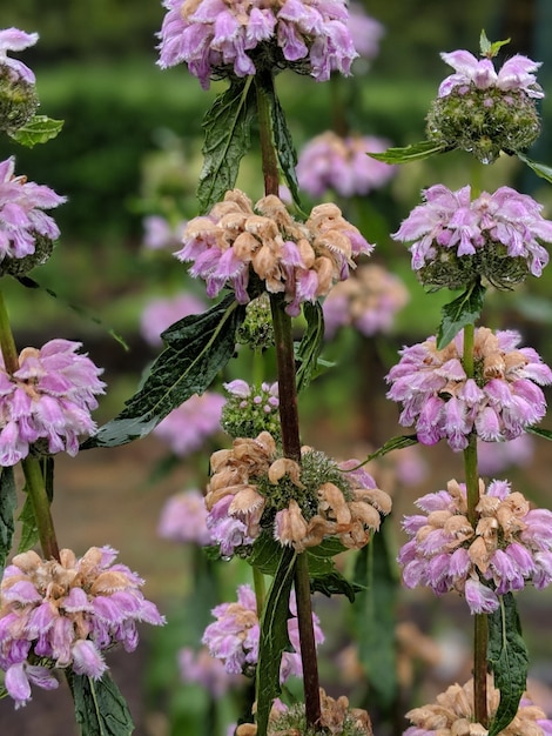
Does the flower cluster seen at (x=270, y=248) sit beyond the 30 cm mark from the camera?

yep

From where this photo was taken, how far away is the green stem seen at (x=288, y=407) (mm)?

Somewhere near 463 mm.

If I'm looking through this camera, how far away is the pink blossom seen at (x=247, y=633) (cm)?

52.5 cm.

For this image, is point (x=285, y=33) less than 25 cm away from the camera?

nope

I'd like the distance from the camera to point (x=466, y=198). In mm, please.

463 mm.

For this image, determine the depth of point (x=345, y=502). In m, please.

Around 0.472 m.

